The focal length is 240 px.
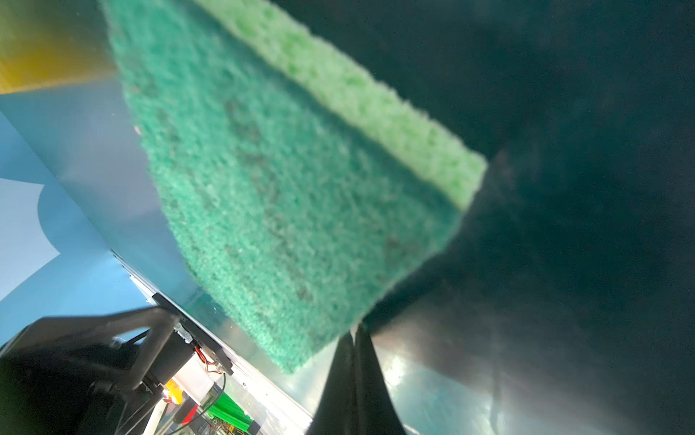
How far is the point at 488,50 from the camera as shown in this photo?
3.5cm

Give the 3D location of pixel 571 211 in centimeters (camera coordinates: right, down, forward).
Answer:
(3.5, 0.2, 3.9)

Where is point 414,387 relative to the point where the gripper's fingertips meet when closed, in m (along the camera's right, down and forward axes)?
(0.026, 0.019, 0.001)

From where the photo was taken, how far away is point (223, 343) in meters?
0.311

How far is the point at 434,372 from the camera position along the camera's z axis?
0.083 metres

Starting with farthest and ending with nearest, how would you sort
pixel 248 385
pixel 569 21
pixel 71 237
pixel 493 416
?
1. pixel 71 237
2. pixel 248 385
3. pixel 493 416
4. pixel 569 21

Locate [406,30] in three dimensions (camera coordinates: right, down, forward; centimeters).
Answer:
(0.9, -2.5, 3.9)

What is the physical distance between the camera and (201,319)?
1.007 ft

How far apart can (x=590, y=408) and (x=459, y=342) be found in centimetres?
2.8

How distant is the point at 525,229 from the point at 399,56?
0.036 m

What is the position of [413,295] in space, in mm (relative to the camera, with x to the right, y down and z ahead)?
(18, 26, 69)

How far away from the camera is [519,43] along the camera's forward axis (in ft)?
0.108

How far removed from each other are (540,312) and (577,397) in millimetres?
25

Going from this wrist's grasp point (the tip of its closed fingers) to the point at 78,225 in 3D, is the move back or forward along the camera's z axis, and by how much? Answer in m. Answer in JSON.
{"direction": "forward", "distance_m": 0.404}

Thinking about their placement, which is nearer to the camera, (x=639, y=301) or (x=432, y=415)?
(x=639, y=301)

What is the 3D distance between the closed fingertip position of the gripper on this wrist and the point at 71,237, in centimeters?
69.1

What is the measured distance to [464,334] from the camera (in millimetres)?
66

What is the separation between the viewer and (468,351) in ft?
0.224

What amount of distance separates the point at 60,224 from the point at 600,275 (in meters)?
0.752

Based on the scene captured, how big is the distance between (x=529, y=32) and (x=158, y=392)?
1.667ft

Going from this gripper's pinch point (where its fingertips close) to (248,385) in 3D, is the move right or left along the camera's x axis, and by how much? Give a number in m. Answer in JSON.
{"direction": "left", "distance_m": 0.149}

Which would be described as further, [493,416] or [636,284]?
[493,416]

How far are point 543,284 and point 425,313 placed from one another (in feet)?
0.104

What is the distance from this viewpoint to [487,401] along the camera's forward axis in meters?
0.075

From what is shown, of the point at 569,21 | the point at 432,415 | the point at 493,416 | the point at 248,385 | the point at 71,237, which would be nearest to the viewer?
the point at 569,21

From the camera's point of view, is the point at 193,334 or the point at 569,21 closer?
the point at 569,21

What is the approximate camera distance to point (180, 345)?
14.72 inches
